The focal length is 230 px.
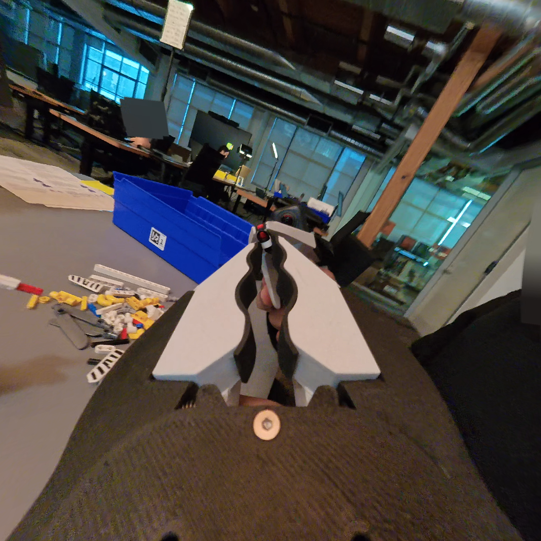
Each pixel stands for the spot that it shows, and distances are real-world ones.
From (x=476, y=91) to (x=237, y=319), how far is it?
3289 millimetres

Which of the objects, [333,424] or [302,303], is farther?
[302,303]

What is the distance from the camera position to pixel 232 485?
0.04 meters

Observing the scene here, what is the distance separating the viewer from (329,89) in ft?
13.14

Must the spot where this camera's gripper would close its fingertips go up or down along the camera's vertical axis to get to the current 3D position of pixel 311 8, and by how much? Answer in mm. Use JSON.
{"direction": "up", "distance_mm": 3469}

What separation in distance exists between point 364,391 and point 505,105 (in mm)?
3776

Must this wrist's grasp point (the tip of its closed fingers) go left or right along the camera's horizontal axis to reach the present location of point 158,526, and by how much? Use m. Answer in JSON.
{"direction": "left", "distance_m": 0.019}

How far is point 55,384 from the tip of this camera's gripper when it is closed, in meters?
0.20

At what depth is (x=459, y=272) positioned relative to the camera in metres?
3.03

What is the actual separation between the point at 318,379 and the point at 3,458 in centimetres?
19.9

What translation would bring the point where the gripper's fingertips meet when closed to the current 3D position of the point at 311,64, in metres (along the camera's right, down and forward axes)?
(0.713, -3.550, 3.768)

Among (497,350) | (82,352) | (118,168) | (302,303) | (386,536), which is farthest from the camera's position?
(118,168)

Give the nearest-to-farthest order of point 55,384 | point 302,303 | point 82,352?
point 302,303 < point 55,384 < point 82,352

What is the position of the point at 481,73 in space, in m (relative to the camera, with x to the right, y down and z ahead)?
(1.994, -1.866, 2.149)

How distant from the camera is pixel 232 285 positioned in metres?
0.10

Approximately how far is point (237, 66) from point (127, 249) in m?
5.81

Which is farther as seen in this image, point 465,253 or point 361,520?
point 465,253

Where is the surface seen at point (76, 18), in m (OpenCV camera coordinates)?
(-4.197, -5.451, 4.903)

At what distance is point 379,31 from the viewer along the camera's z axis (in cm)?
285.4

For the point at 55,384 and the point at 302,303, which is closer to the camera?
the point at 302,303

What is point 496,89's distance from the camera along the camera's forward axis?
2066 millimetres

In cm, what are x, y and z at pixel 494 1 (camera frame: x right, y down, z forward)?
(161.6, -194.4, 163.9)

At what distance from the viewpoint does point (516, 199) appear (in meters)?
2.71

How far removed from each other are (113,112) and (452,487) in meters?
2.86

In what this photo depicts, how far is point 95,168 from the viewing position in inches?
122.35

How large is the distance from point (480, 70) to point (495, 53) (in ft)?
0.90

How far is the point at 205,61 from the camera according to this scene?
487.2 cm
